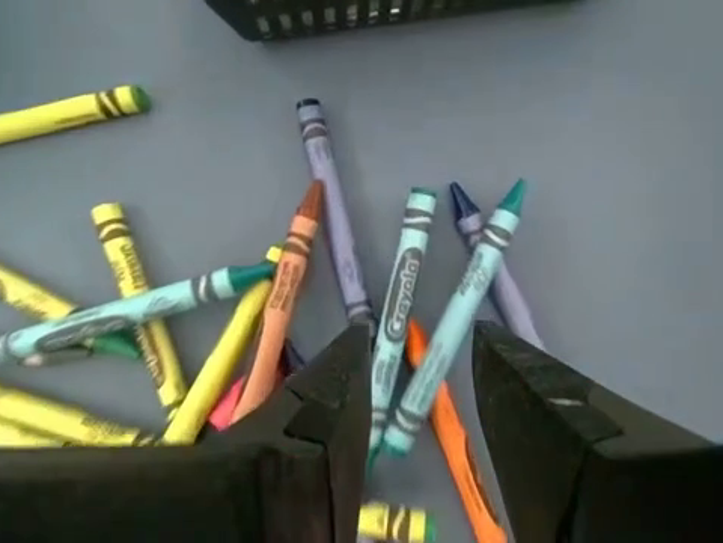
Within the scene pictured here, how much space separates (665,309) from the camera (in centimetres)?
15.9

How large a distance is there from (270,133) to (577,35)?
0.11m

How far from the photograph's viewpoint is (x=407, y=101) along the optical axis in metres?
0.17

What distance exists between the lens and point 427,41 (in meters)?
0.17

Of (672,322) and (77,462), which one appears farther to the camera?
(672,322)

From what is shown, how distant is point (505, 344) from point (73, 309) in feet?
0.43

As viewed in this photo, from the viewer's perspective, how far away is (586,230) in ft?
0.53

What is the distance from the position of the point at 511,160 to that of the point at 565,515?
123 mm

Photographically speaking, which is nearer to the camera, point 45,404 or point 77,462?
point 77,462

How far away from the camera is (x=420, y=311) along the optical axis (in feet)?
0.52

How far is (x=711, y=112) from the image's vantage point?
16.6 cm

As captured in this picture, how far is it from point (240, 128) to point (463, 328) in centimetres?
9.8

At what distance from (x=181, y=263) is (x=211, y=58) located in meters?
0.07

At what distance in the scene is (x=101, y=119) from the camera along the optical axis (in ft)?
0.54

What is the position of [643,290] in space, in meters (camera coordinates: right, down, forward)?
(0.094, 0.006, 0.160)

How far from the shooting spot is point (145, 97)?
0.540 feet

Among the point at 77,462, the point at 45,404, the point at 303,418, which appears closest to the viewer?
the point at 77,462

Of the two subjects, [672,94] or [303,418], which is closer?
[303,418]

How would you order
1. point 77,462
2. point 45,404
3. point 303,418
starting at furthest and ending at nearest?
point 45,404 → point 303,418 → point 77,462

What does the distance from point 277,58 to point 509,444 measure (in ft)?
0.47

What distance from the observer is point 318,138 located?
0.527 ft

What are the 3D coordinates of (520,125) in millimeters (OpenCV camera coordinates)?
(54, -49, 165)

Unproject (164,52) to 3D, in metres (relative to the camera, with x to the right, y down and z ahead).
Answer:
(-0.067, -0.074, 0.168)
